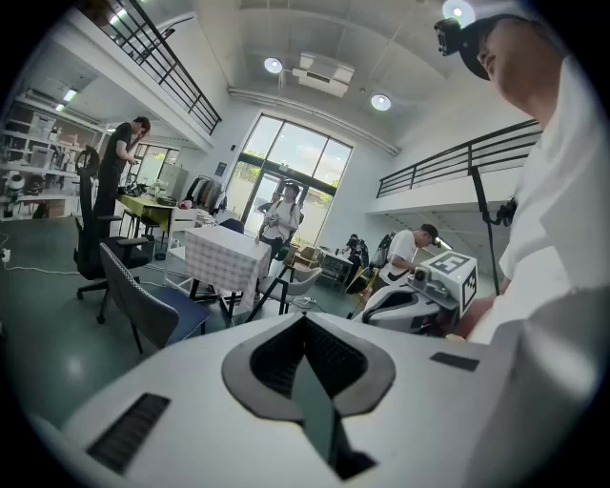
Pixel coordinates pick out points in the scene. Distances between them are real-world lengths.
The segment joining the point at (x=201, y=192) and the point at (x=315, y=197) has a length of three hundred fifty-five centimetres.
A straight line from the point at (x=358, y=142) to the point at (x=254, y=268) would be five hundred thirty-nine centimetres long.
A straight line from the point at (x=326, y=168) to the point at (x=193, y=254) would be four hundred sixty-six centimetres long.
